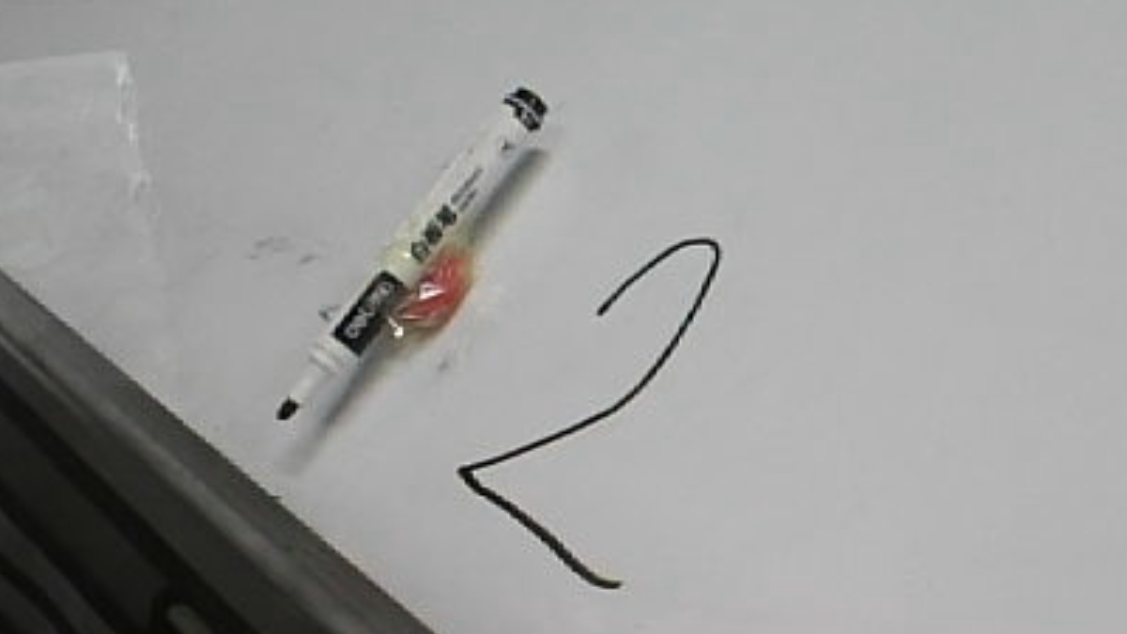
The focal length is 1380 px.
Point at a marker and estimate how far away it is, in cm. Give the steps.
Position in the image: (474, 173)
Opposite edges: (292, 415), (534, 93)
Span in the image = sqrt((534 - 292)^2 + (415 - 93)^2) = 403 px
Physical span: about 13.4 cm
Depth = focal length * physical span / span in the image = 1380 * 13.4 / 403 = 45.9 cm
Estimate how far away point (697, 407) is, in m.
0.391
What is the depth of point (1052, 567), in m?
0.315
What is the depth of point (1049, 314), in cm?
35.0
